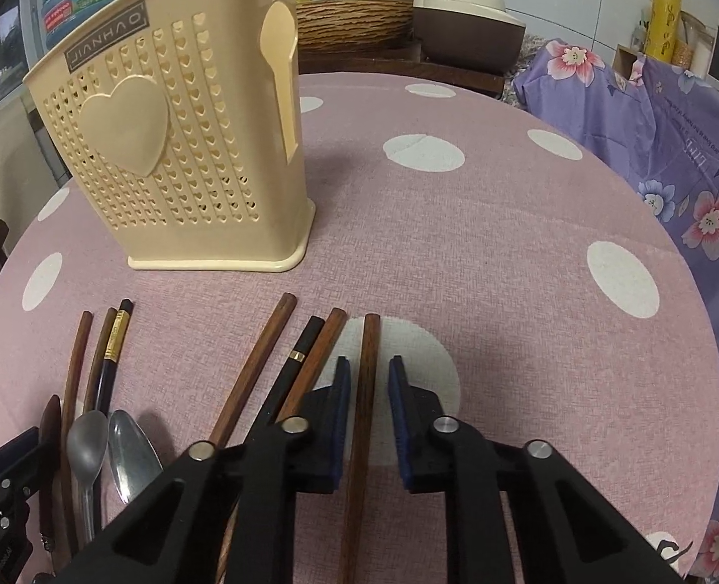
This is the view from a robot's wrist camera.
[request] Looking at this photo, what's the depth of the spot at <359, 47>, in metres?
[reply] approximately 0.540 m
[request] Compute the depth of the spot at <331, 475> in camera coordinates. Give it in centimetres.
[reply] approximately 6.5 cm
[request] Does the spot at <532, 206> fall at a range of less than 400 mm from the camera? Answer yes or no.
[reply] yes
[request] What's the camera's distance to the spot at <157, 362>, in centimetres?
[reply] approximately 13.3 cm
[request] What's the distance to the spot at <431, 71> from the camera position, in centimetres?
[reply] approximately 49.1 cm
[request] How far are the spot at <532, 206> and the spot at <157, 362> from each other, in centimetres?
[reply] approximately 26.3 cm
